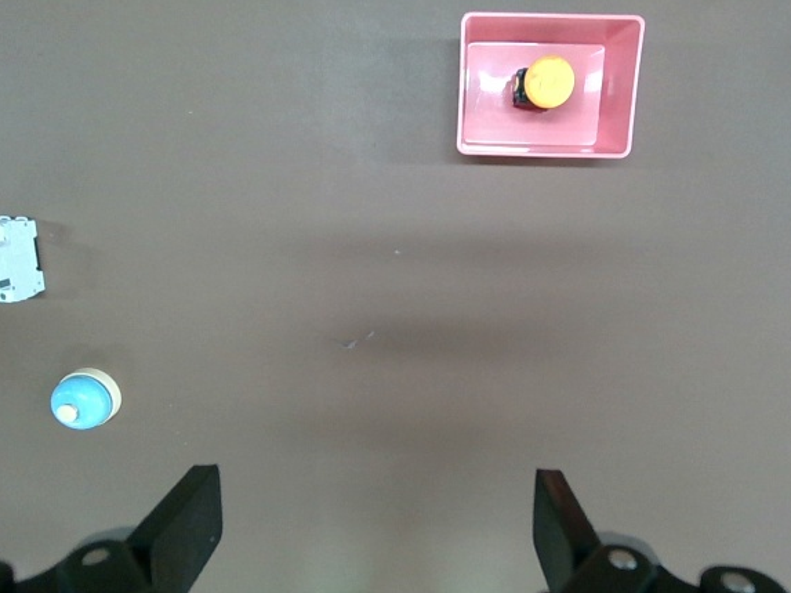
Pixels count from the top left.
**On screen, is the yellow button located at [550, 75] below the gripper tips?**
no

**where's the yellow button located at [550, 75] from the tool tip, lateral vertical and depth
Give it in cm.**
11.5 cm right / 19.4 cm up / 26.9 cm forward

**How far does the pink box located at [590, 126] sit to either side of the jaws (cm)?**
17.7 cm right

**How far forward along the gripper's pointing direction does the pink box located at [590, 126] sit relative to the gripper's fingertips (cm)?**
~35.9 cm

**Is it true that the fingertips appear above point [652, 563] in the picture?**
yes

